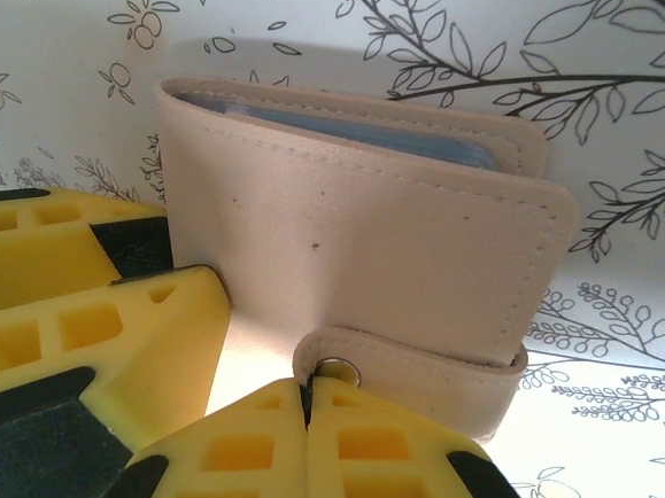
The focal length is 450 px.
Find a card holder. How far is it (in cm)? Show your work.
Location: (406, 265)
Endpoints: (163, 166), (542, 294)
Size in pixels = √((542 − 163)² + (294 − 166)²) = 400 px
Physical size ≈ 7.4 cm
Depth = focal length × physical size / size in pixels = 450 × 7.4 / 400 = 8.3 cm
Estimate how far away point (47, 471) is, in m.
0.067
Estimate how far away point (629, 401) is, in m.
0.090
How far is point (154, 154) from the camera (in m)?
0.112
